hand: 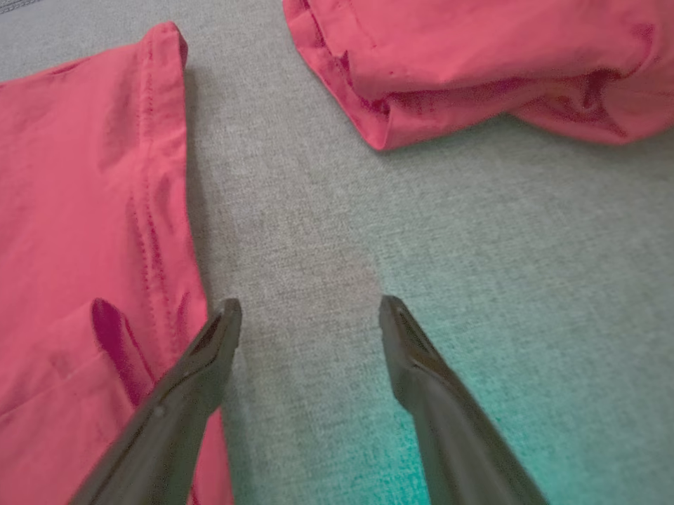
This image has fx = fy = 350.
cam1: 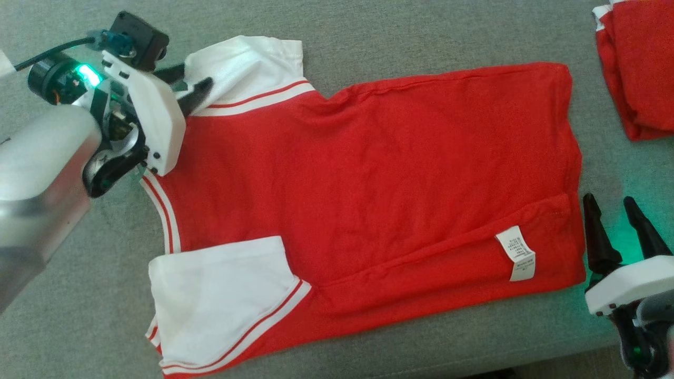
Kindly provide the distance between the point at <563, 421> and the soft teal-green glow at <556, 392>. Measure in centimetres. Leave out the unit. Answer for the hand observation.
0.8
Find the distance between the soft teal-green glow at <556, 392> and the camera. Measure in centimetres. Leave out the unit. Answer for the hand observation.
9.9
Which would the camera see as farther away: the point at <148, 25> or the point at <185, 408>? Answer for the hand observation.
point at <148, 25>
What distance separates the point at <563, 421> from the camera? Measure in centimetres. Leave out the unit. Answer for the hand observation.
9.6
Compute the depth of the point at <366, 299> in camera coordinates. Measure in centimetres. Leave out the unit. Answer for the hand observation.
11.0
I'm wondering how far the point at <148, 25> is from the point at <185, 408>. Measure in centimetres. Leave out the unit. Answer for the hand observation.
21.3
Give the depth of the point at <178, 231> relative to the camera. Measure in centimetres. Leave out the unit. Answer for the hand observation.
10.7
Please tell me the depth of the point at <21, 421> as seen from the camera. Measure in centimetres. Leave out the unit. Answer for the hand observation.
8.0
